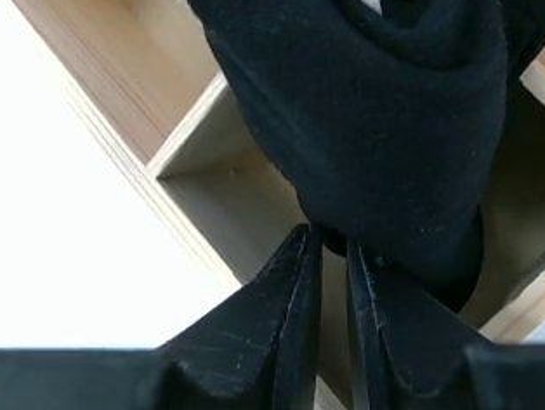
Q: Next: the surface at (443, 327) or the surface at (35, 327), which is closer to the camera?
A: The surface at (443, 327)
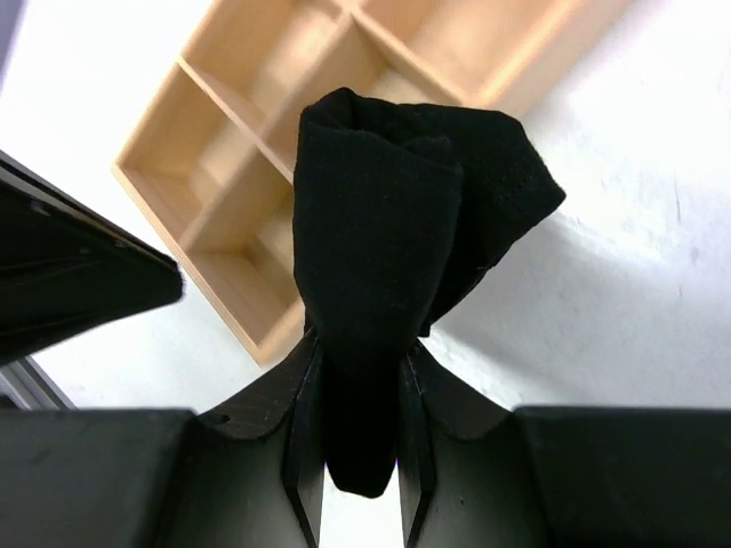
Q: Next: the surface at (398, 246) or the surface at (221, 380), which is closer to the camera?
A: The surface at (398, 246)
